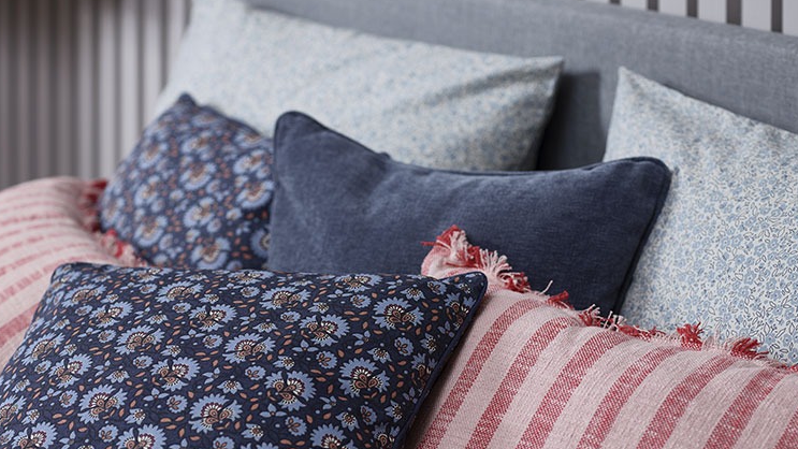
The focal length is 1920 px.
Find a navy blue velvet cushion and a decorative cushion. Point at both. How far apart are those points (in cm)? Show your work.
Navy blue velvet cushion: pixel (491, 208), depth ≈ 253.5 cm
Decorative cushion: pixel (364, 86), depth ≈ 295.4 cm
Gap in the image plane ≈ 27.8 cm
Depth gap = 295.4 − 253.5 = 41.9 cm
Total distance = √(gap in the image plane² + depth gap²) = √(27.8² + 41.9²) = 50.3 cm
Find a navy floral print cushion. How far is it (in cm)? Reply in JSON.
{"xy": [193, 191], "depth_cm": 288.4}
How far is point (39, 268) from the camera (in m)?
2.665
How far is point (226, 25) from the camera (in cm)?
325.8
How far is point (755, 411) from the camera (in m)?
2.112
